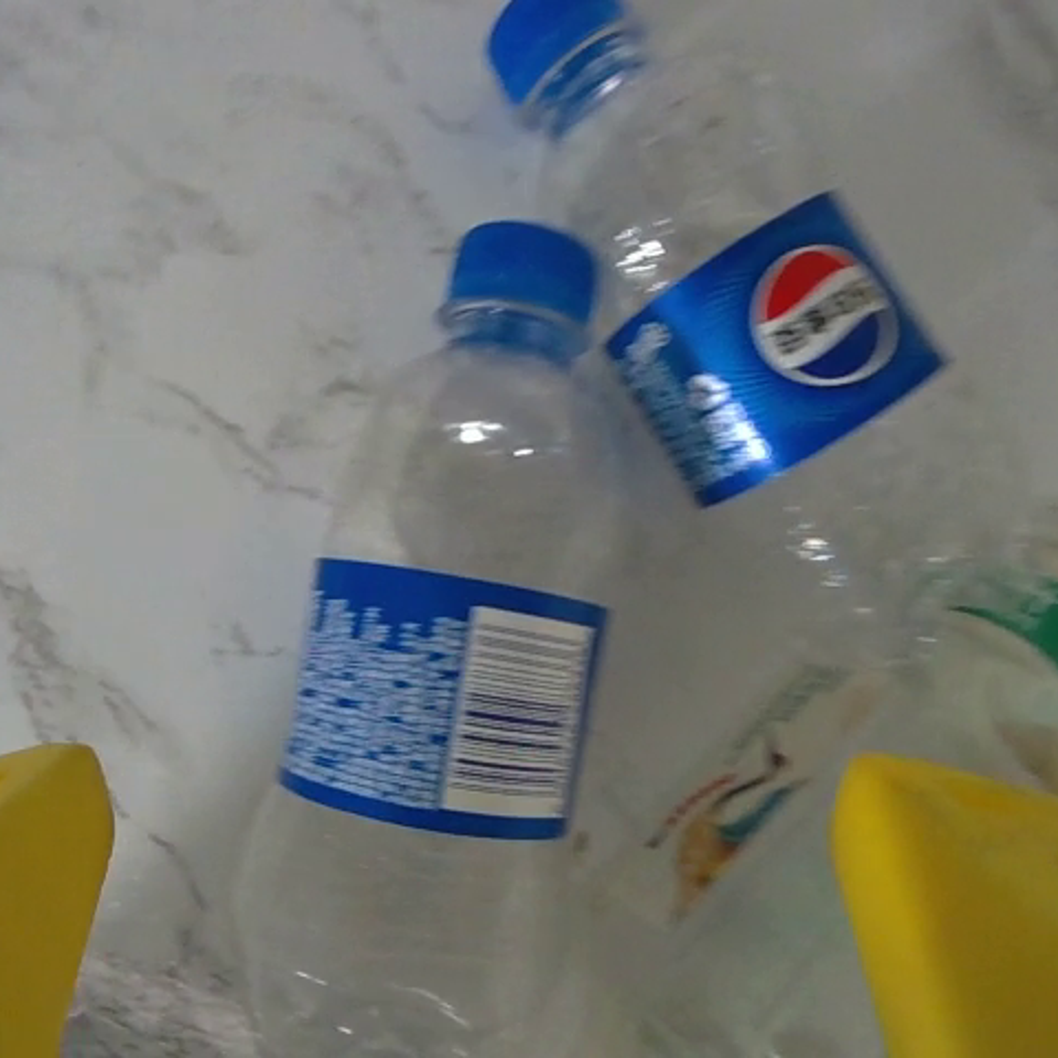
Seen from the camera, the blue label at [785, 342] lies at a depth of 15.8 centimetres.
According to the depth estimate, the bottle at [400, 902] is 13.9 centimetres from the camera.
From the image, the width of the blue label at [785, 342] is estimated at 5.1 centimetres.
